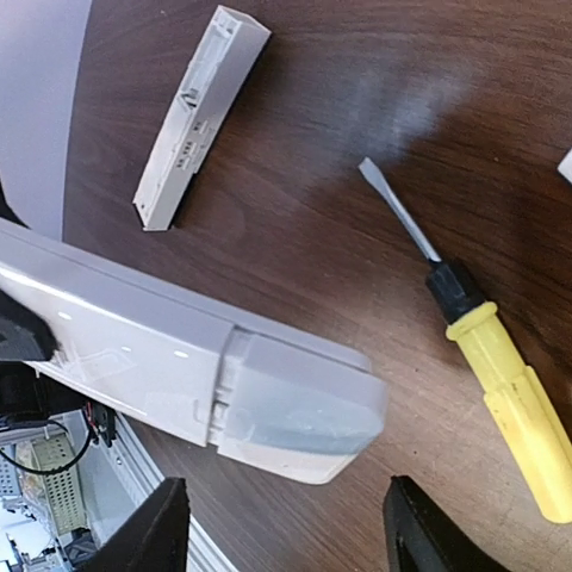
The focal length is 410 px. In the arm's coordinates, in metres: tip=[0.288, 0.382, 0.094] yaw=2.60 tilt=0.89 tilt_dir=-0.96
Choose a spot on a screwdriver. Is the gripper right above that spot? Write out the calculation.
Screwdriver: at (516, 398)
Spot straight below the gripper: (332, 474)
Error right in the image ≈ 0.034 m
Error up in the image ≈ 0.017 m
Image right, in the arm's axes = (cos(yaw), sin(yaw)) = (cos(2.60), sin(2.60)) = (-0.857, 0.516)
Image up, in the arm's axes = (-sin(yaw), cos(yaw)) = (-0.516, -0.857)
Move = error right * image right + error up * image up = 0.034 * (-0.857, 0.516) + 0.017 * (-0.516, -0.857) = (-0.038, 0.003) m
Target = tip + move = (0.288, 0.382) + (-0.038, 0.003) = (0.250, 0.385) m
Length of the move = sqrt((-0.038)^2 + 0.003^2) = 0.038 m
Lined up (within 0.02 m)? 0.038 >= 0.02, so no
